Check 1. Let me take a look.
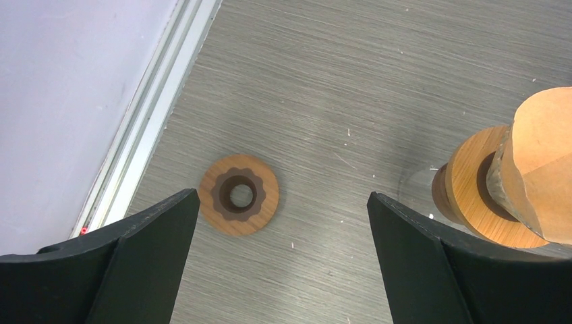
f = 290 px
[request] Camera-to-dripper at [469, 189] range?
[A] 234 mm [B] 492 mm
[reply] A
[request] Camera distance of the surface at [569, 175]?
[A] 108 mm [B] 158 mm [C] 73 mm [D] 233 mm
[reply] B
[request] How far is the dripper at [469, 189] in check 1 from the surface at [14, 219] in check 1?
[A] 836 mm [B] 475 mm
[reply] B
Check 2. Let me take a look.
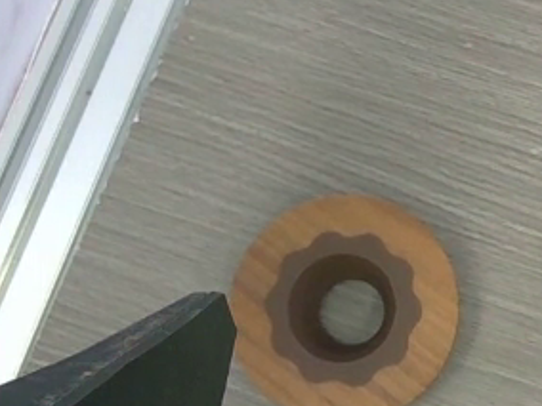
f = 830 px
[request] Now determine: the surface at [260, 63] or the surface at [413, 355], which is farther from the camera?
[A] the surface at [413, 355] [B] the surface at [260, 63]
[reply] B
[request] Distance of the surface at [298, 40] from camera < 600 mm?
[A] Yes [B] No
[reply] A
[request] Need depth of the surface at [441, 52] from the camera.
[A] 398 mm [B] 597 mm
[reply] A
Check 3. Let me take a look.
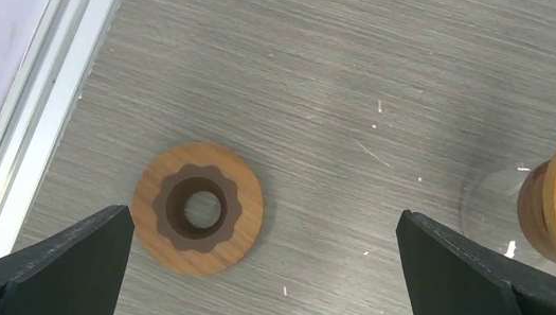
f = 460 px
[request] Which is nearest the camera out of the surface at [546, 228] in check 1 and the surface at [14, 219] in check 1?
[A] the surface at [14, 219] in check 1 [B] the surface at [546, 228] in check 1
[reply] B
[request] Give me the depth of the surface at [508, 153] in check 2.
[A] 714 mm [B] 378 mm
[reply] B
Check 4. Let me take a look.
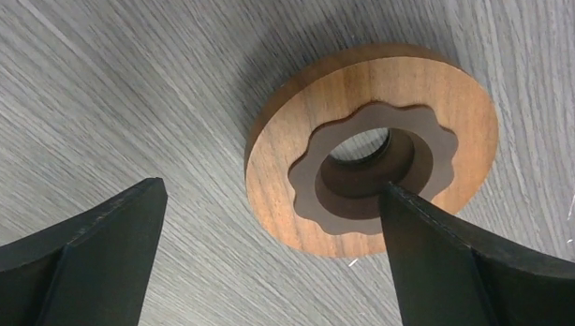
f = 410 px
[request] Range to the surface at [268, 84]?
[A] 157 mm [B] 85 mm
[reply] A
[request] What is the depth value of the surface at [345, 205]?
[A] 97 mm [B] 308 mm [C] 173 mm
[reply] C
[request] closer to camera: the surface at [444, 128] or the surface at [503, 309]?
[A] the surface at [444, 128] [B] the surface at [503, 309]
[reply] B
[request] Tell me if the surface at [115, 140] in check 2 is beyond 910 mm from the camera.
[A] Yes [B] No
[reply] B
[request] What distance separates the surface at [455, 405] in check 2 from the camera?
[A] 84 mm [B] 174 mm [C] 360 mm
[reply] C
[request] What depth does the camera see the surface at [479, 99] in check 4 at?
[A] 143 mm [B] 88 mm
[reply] A
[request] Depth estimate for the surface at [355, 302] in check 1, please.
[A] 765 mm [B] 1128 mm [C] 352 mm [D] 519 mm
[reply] C
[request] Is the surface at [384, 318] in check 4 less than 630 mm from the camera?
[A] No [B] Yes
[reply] B
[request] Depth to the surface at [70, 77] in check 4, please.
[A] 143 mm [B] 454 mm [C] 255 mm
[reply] A
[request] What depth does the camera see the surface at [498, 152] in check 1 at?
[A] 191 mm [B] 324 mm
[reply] A
